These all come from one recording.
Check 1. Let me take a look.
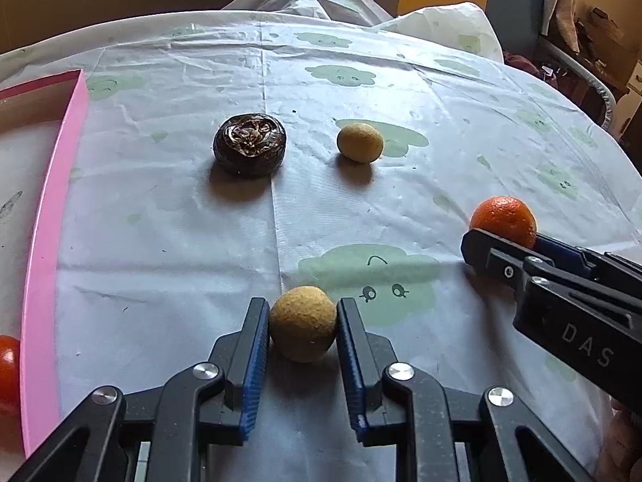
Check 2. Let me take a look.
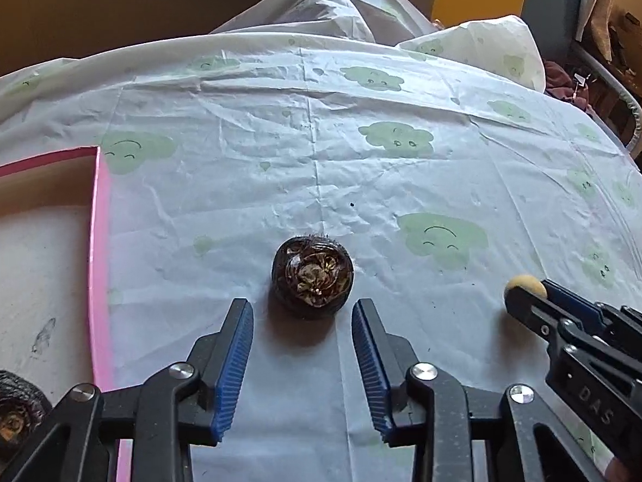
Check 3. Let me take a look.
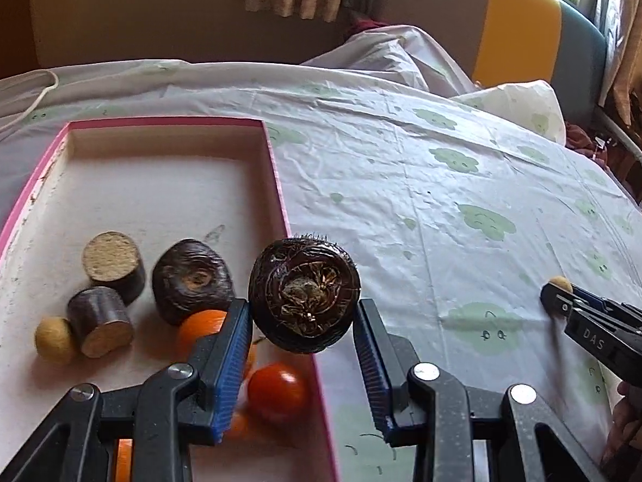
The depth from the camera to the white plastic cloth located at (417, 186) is 310 millimeters.
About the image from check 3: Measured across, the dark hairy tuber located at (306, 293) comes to 38 millimeters.
